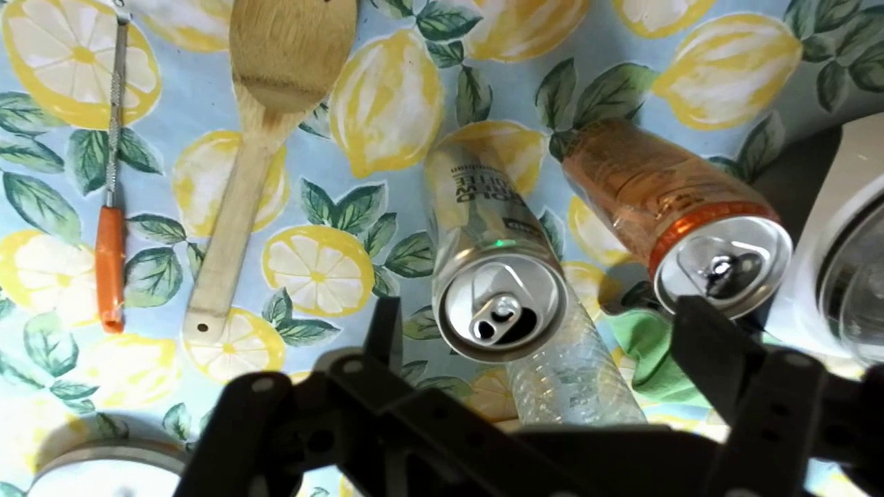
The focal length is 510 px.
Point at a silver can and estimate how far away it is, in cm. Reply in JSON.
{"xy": [498, 280], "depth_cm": 20.1}
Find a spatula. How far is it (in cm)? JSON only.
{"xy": [293, 35], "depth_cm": 28.0}
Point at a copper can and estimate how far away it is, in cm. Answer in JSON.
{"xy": [695, 223], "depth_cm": 19.7}
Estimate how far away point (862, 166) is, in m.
0.313
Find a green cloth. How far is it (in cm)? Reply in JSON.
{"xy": [643, 330], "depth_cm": 38.6}
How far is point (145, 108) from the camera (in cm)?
30.1
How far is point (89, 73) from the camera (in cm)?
29.1
